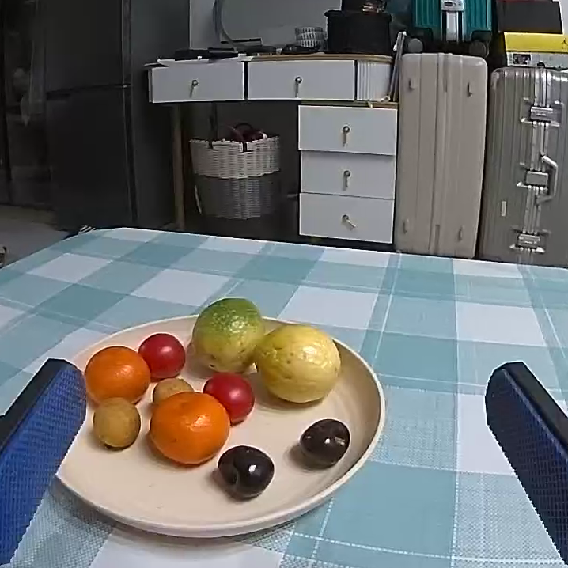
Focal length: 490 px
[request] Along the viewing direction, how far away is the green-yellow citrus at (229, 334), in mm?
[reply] 300 mm.
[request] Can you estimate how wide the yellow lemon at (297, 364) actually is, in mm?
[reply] 51 mm.
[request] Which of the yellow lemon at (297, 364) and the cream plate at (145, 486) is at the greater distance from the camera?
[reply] The yellow lemon.
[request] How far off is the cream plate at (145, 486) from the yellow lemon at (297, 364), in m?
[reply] 0.109 m.
